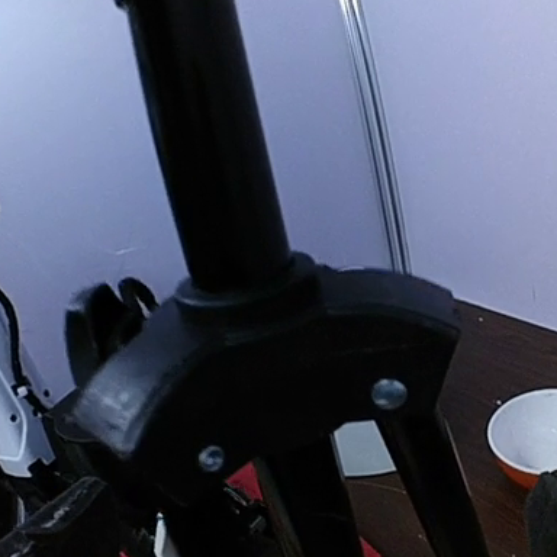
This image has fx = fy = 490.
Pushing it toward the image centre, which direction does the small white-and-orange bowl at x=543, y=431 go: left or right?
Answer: left
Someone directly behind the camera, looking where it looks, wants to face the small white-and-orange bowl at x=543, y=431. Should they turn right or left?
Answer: right
